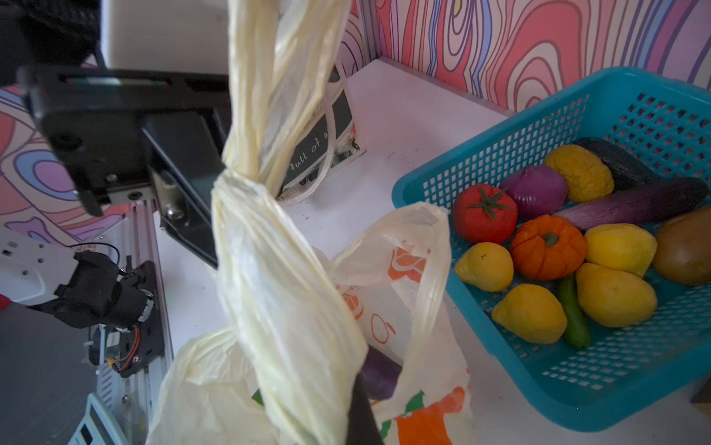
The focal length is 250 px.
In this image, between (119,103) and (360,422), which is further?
(119,103)

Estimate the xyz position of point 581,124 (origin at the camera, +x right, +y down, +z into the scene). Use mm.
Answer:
(350, -132, 361)

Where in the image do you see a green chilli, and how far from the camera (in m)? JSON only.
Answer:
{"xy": [573, 312], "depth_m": 0.273}

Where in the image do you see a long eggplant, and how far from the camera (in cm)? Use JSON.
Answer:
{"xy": [630, 202], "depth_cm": 29.1}

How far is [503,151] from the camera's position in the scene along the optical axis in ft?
1.13

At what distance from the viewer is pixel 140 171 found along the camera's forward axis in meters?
0.11

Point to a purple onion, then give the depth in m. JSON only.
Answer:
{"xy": [534, 190], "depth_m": 0.320}

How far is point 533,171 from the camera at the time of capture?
32.5 centimetres

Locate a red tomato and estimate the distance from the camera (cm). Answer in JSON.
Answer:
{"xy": [484, 213], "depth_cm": 31.5}

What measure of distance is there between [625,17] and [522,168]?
0.694 ft

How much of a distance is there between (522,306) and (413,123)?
1.272 ft

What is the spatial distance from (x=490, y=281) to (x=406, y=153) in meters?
0.28

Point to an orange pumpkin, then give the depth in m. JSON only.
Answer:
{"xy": [548, 247], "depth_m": 0.281}

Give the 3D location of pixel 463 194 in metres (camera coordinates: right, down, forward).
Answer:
(0.165, -0.034, 0.336)

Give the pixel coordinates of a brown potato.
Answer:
(684, 250)

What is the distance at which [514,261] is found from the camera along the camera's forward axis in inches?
12.10

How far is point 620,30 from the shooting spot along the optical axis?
32.7cm

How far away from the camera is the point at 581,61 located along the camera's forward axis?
0.37m

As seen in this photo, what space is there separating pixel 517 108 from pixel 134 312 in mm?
780

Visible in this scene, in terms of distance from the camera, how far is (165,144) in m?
0.09

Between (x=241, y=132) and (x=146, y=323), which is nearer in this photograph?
(x=241, y=132)

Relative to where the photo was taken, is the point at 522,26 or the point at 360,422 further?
the point at 522,26

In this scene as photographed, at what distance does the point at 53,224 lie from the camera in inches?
22.66
